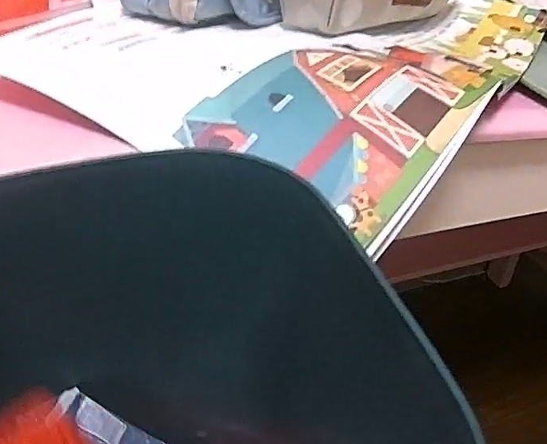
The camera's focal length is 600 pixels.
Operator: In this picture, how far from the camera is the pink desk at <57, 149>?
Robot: 28.0 centimetres
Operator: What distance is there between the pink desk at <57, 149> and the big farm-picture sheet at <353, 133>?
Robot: 14.5 centimetres
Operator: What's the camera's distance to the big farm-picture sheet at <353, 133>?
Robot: 29.4 centimetres
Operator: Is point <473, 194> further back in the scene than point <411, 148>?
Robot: yes
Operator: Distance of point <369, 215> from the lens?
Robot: 28.0 centimetres
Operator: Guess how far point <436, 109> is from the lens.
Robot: 30.6 centimetres
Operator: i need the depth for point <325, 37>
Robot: 37.1 centimetres
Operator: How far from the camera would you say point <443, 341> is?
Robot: 120.3 centimetres
